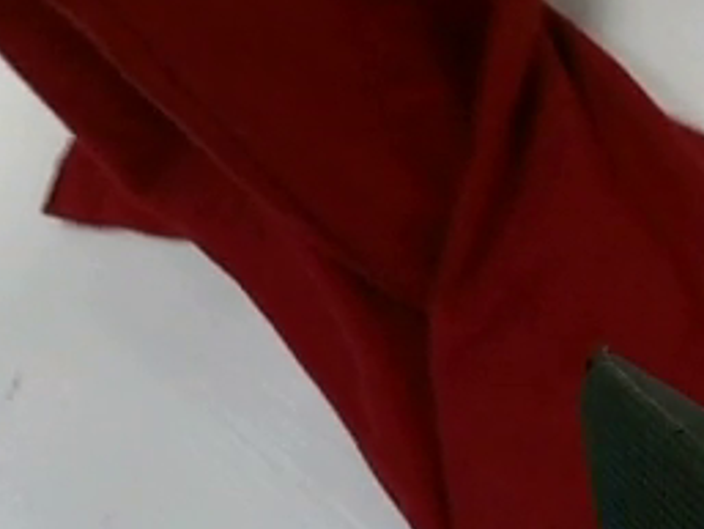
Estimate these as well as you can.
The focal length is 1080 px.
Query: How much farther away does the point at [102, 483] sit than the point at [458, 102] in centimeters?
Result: 5.4
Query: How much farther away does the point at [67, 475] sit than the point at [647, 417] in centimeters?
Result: 29.8
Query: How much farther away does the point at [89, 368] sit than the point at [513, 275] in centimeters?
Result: 9.8
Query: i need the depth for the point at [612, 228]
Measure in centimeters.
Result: 33.0
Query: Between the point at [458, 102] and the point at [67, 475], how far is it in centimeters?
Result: 21.0
